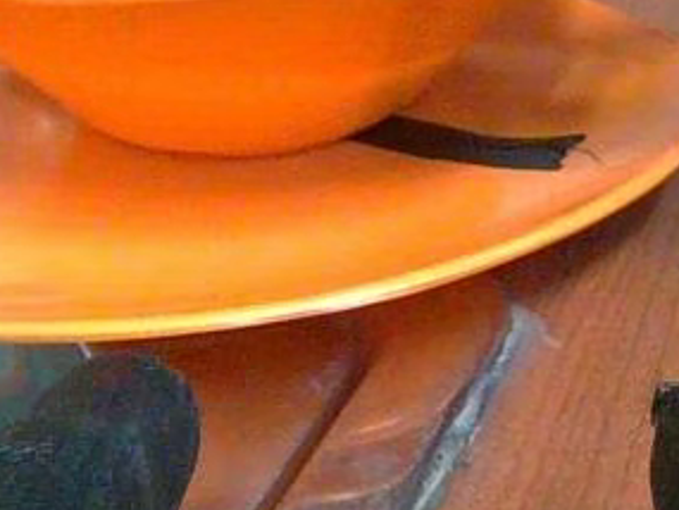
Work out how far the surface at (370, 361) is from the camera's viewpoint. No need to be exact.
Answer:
0.18m
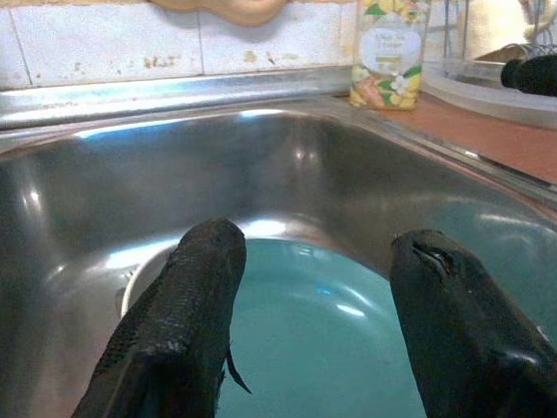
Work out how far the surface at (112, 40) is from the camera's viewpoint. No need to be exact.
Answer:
0.44m
